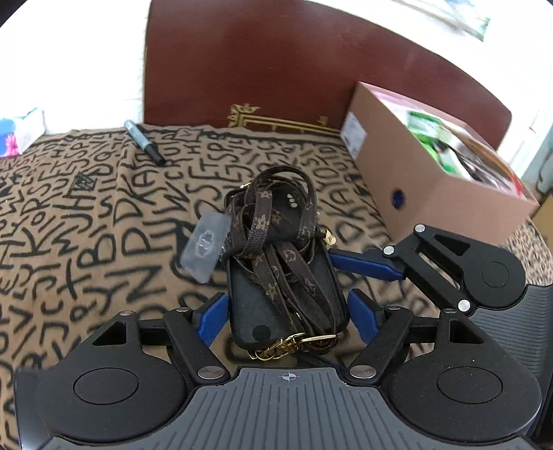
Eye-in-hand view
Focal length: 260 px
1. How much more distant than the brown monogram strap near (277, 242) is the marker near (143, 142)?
around 13 centimetres
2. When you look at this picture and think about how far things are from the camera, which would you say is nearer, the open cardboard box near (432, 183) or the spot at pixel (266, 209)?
the spot at pixel (266, 209)
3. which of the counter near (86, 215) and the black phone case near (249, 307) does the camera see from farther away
the counter
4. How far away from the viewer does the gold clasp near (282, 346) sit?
around 13 centimetres
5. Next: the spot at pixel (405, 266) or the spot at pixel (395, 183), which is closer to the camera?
the spot at pixel (405, 266)
